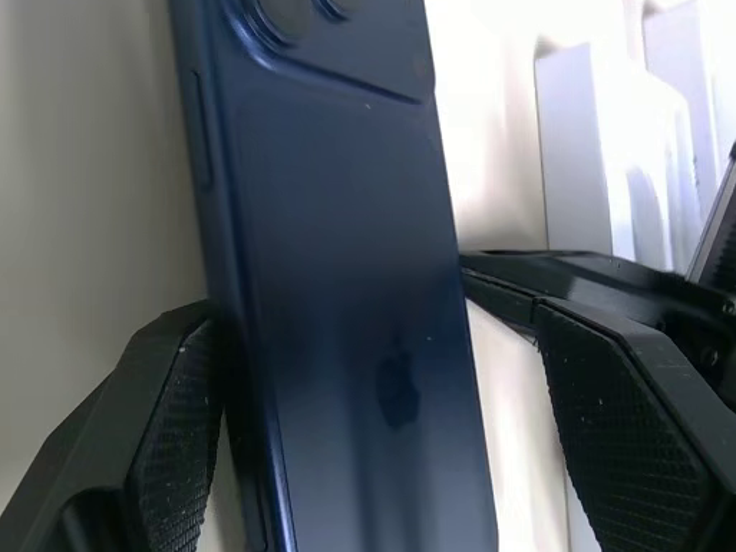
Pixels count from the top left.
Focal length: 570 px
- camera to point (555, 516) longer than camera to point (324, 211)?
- yes
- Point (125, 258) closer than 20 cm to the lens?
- yes
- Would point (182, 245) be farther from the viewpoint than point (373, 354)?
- no
